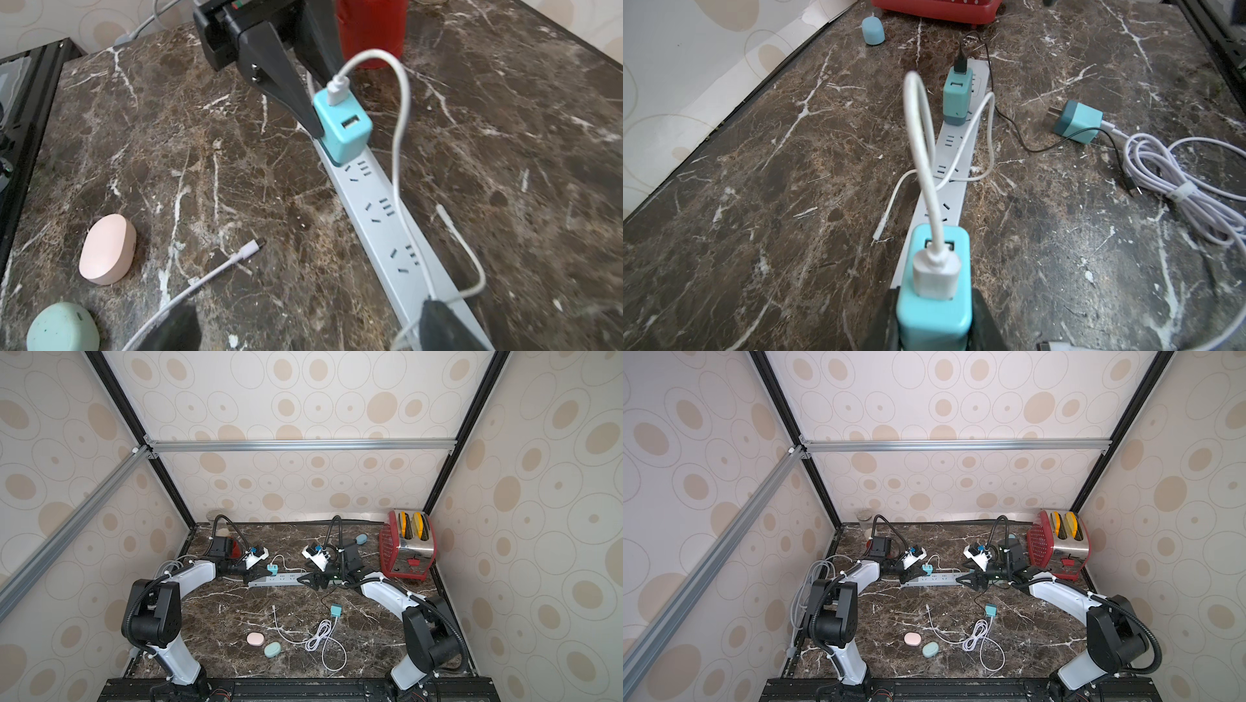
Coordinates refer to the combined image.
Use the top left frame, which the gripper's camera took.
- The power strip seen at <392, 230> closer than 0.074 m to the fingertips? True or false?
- False.
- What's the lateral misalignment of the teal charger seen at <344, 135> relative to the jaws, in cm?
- Just about 2.1 cm to the right.
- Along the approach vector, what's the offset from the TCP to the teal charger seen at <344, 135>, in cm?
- That'd be 11.9 cm.
